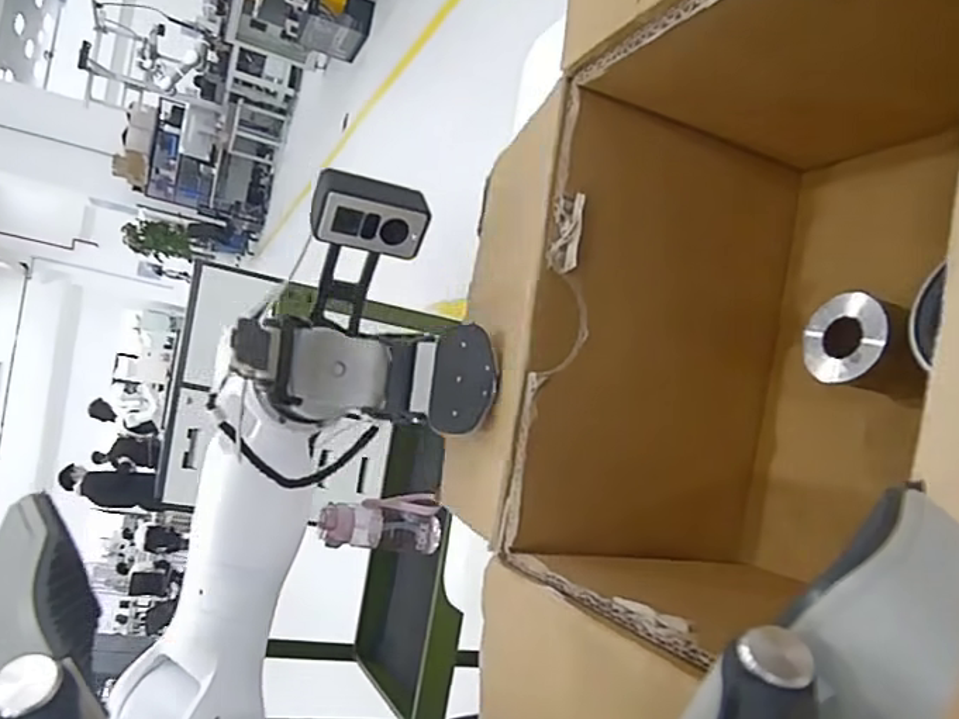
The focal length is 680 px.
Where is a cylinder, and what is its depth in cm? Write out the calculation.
Position in the image: (856, 341)
Edge pixels: (804, 331), (907, 349)
Size in the image = sqrt((907 - 804)**2 + (349 - 331)**2) = 105 px
Real size ~ 4.1 cm
Depth = focal length * real size / size in the image = 680 * 4.1 / 105 = 26.6 cm
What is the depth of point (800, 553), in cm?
33.5
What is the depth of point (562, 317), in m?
0.323
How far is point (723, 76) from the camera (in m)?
0.289
